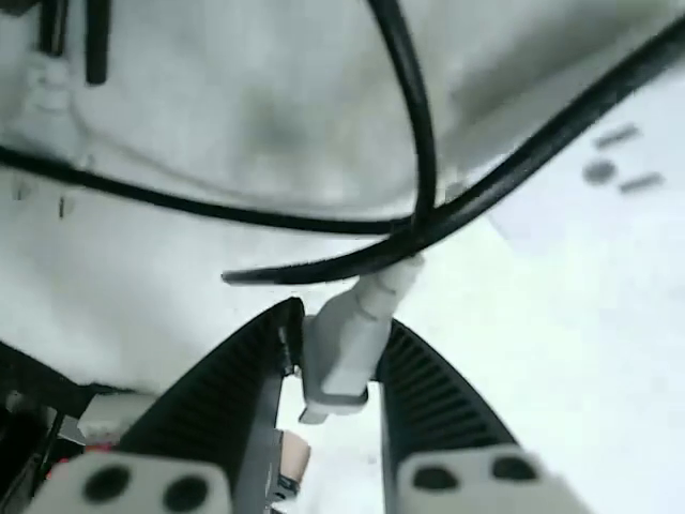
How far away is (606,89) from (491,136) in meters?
0.029

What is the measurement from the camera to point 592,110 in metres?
0.088

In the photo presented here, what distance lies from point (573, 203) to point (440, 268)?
0.041 metres

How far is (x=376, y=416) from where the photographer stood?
0.215 metres

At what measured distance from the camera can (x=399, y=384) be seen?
0.329 feet

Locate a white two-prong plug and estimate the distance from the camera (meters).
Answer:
(343, 353), 0.109 meters

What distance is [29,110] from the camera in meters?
0.135

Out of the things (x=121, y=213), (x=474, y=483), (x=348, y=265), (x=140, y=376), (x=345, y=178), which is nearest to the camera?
(x=474, y=483)

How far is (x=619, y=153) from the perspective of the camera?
0.108 meters

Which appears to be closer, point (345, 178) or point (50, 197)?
point (345, 178)

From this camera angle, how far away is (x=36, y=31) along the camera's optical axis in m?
0.117

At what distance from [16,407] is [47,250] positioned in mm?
208

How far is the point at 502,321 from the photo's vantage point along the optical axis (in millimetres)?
156

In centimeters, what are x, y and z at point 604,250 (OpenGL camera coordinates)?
(7.0, 0.0, -12.8)

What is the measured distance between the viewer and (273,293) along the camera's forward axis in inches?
6.70

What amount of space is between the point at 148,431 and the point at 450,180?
0.088 m

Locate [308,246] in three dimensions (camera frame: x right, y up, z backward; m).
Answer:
(-0.009, 0.001, -0.151)

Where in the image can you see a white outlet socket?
(614, 171)

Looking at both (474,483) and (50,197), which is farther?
(50,197)
